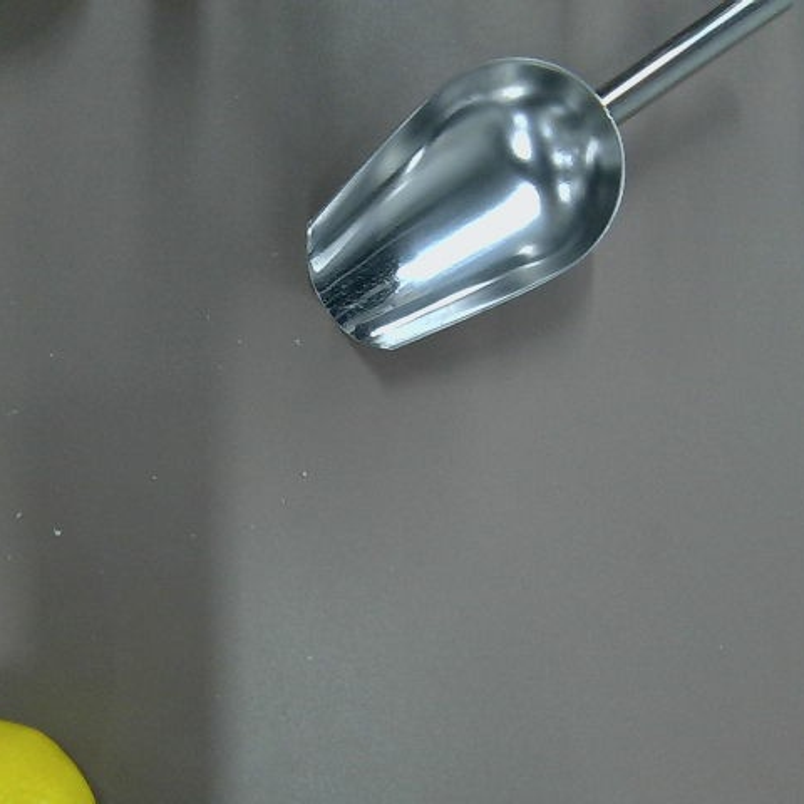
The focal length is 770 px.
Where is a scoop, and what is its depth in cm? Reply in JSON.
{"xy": [473, 201], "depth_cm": 34.9}
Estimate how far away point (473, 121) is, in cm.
34.5
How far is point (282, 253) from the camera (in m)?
0.368
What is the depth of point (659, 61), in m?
0.332
